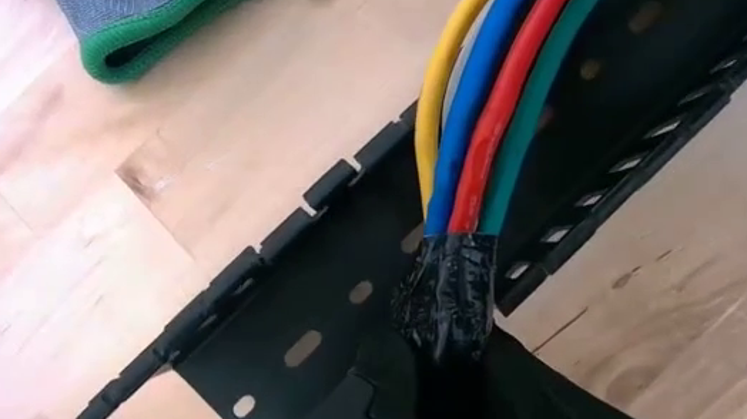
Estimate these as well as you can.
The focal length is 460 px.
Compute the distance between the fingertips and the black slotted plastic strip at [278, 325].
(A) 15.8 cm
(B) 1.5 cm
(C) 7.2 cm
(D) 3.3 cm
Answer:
C
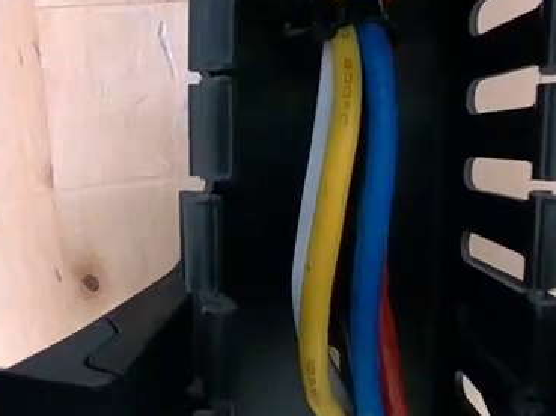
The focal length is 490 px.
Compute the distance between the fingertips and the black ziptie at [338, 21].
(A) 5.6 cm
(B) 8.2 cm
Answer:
A
